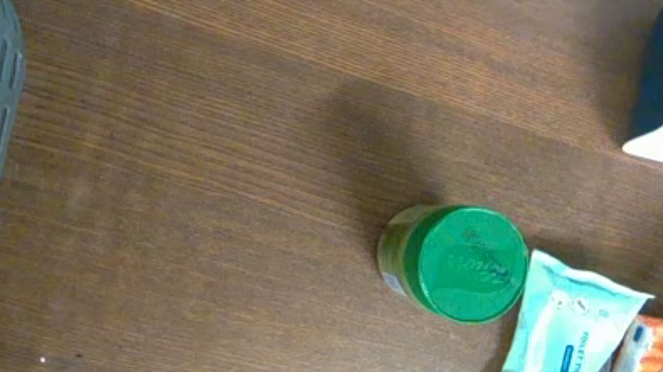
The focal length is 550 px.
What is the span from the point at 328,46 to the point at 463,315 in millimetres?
200

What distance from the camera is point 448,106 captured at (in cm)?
39.8

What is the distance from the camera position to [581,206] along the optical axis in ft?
1.366

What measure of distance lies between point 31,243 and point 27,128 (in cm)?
7.3

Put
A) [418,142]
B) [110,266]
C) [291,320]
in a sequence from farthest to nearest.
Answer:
[418,142]
[291,320]
[110,266]

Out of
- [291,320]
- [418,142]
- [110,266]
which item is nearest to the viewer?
[110,266]

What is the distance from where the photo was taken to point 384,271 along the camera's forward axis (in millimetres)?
367

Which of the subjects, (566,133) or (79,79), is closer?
(79,79)

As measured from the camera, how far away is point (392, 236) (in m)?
0.351

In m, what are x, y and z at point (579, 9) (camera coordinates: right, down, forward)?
(0.183, -0.130, 0.422)

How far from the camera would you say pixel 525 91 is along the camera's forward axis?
0.411m

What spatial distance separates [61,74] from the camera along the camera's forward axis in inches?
13.62

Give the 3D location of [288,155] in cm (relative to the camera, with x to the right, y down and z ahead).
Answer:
(-3.0, -2.0, 37.4)

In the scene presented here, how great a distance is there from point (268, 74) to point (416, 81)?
104mm

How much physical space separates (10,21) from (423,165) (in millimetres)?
270

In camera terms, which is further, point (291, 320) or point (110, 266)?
point (291, 320)

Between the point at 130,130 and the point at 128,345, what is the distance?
14.1 centimetres

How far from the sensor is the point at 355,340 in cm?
37.7

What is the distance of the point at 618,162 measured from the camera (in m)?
0.424

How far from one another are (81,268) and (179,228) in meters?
0.067

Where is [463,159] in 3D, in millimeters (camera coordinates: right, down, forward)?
(94, -19, 399)

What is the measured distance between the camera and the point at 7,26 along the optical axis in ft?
0.942
